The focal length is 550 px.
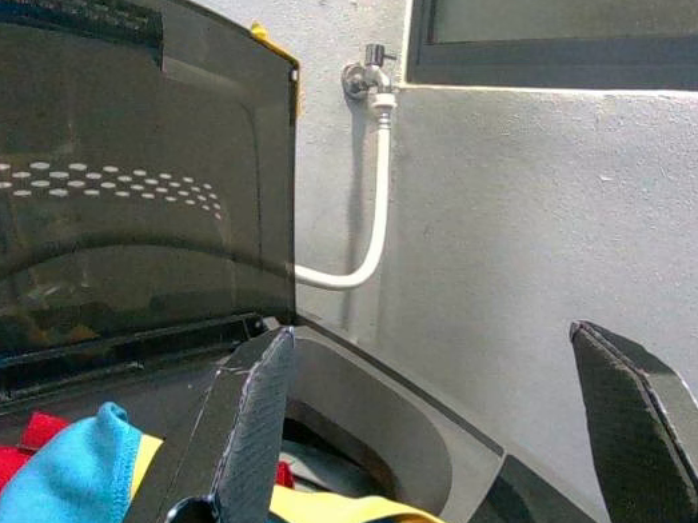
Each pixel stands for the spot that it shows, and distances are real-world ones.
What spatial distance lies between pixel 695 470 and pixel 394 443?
0.421 m

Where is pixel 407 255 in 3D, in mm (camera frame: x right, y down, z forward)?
(101, -11, 924)

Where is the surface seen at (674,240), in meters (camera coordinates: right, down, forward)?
(0.380, -0.024, 0.616)

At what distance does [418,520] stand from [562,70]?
2.011 ft

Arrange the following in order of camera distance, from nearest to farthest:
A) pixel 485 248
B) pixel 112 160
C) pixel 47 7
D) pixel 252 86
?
pixel 47 7 < pixel 112 160 < pixel 252 86 < pixel 485 248

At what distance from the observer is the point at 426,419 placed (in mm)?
454

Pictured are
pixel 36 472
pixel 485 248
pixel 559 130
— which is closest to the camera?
pixel 36 472

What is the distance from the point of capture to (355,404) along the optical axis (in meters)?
0.510

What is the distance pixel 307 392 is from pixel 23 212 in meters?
0.296

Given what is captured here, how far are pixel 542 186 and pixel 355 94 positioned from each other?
0.313 m

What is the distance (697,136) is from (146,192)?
1.913 feet

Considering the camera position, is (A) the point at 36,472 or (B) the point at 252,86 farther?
(B) the point at 252,86

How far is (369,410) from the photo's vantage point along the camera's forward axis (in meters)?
0.499

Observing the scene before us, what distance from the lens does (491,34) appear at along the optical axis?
79.3 centimetres

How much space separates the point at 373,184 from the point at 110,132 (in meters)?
0.515

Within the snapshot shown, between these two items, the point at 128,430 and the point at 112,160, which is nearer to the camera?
the point at 128,430

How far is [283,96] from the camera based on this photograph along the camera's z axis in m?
0.540

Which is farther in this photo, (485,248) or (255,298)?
(485,248)

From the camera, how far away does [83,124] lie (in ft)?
1.397

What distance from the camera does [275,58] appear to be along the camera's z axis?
1.723 feet

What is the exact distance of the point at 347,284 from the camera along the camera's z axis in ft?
2.192

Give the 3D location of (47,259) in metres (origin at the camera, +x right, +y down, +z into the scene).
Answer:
(-0.240, -0.002, 0.434)

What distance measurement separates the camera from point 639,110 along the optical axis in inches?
24.95
